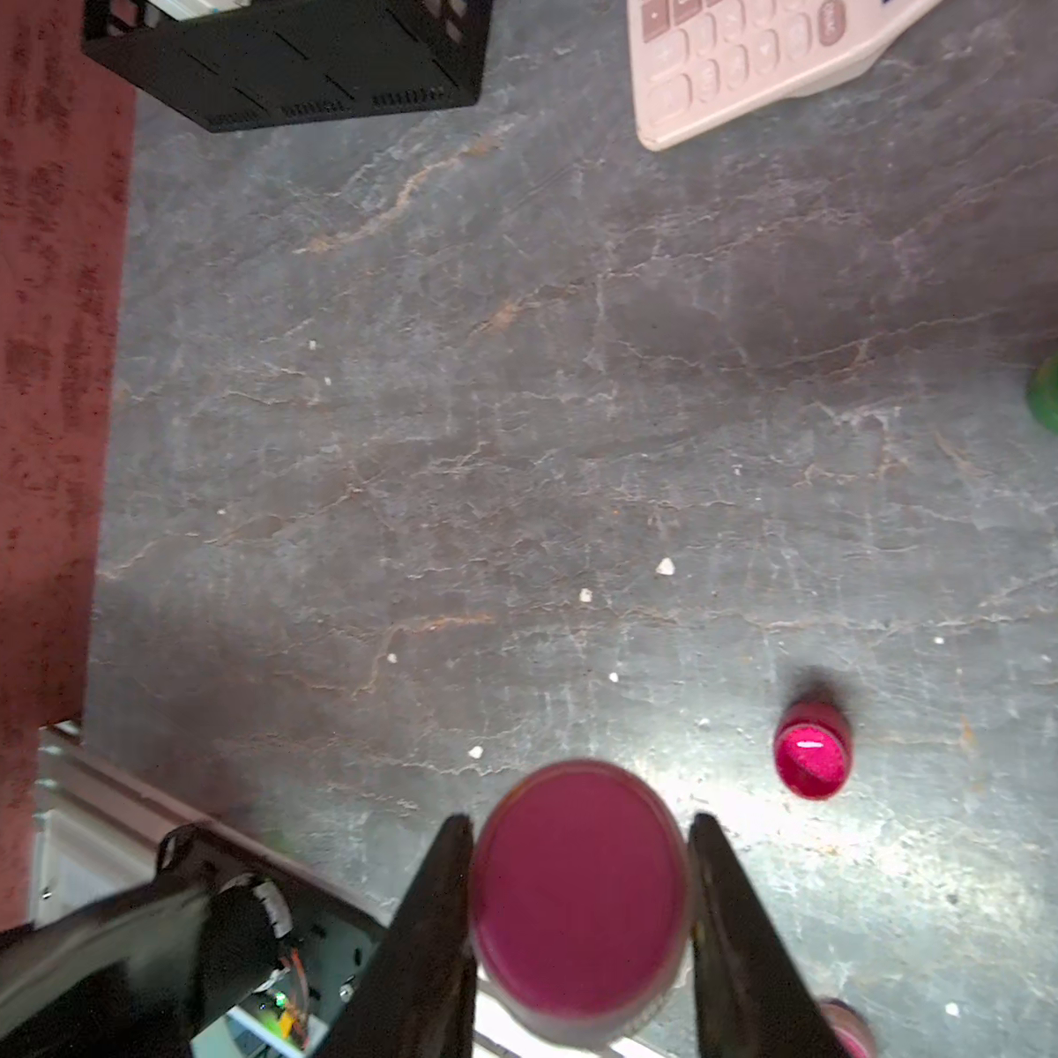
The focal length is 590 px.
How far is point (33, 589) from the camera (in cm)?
53.0
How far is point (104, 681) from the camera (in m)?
0.511
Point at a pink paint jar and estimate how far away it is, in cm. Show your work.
Position in the image: (815, 740)
Edges: (774, 749), (852, 749)
Span in pixels = 852 - 774 = 78 px
Actual span ≈ 3.1 cm
Depth = focal length * actual span / span in pixels = 590 * 3.1 / 78 = 23.4 cm
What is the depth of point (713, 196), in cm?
30.2
